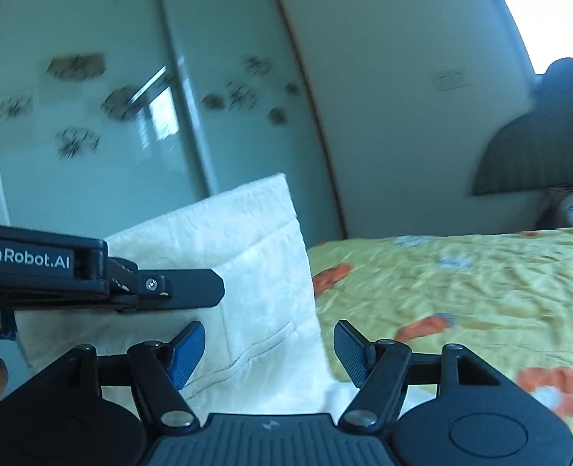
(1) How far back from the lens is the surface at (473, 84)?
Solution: Around 110.8 centimetres
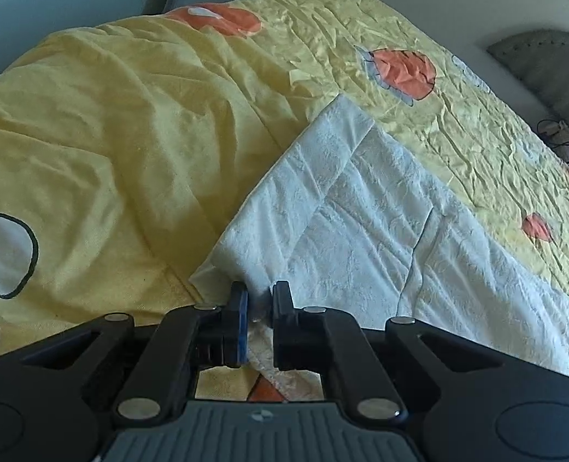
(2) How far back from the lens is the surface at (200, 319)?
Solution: Around 9.5 centimetres
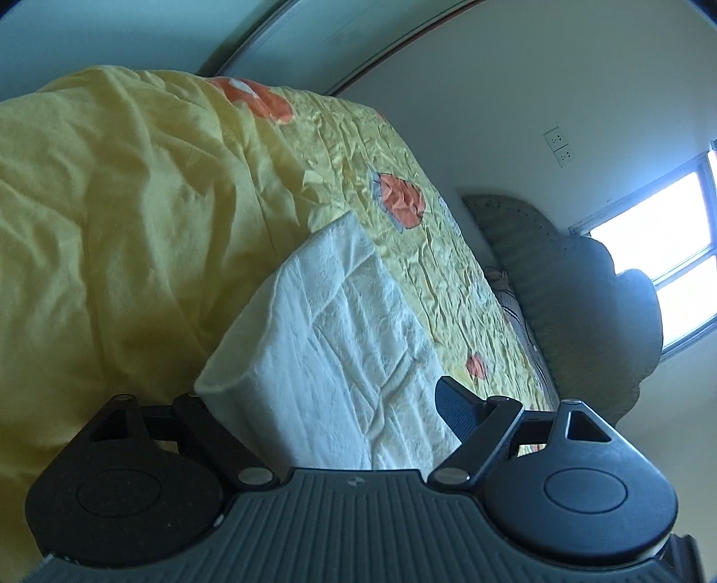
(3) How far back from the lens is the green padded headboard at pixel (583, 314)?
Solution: Around 141.9 centimetres
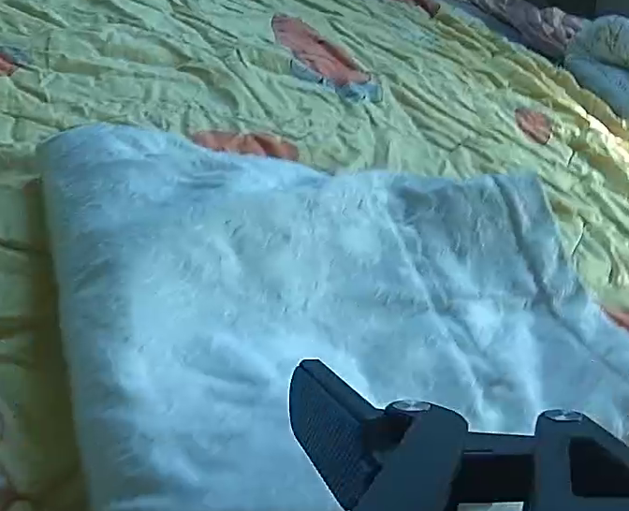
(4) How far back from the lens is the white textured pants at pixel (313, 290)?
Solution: Around 30.3 centimetres
